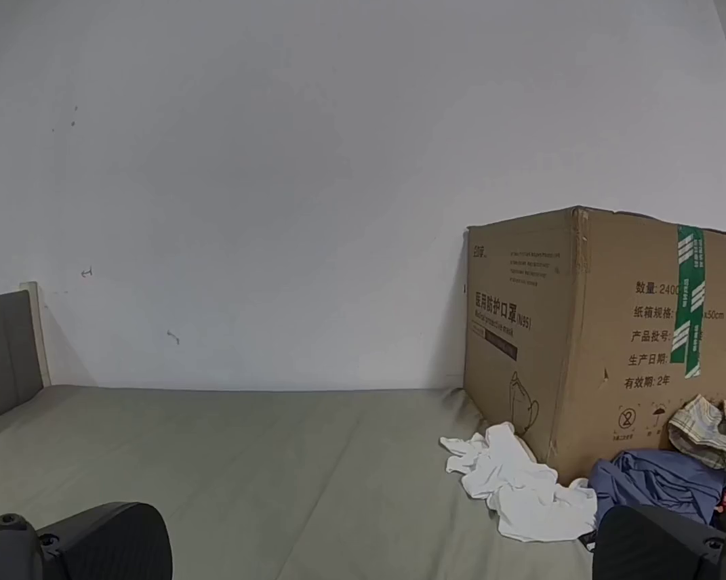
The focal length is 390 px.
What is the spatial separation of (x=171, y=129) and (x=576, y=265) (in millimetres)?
1188

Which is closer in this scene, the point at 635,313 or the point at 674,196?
the point at 635,313

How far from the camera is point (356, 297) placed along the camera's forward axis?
1.144 m

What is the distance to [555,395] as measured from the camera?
57.3 cm

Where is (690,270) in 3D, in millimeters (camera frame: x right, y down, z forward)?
(582, -52, 525)

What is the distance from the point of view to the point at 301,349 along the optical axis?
1152mm

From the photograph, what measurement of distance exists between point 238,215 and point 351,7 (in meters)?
0.771

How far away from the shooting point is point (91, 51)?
3.399ft

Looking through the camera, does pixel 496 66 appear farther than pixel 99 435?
Yes

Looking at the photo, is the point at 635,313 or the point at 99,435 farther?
the point at 99,435

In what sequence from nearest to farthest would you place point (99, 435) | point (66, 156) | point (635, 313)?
point (635, 313) < point (99, 435) < point (66, 156)

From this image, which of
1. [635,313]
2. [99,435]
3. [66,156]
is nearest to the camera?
[635,313]

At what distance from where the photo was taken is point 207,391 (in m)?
1.095

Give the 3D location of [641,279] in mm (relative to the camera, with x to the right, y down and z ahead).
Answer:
(455, -28, 525)

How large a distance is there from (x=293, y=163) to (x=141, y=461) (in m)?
0.883

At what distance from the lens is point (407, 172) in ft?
3.639

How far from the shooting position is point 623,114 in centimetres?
108.1

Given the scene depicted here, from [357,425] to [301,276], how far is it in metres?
0.473

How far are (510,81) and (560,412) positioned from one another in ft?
3.386

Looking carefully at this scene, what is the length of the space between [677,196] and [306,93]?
1367mm

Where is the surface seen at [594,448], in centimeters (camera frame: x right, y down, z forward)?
(40.5, 26.8, 55.1)

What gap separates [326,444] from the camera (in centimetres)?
77.8

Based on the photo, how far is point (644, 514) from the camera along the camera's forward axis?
0.058m
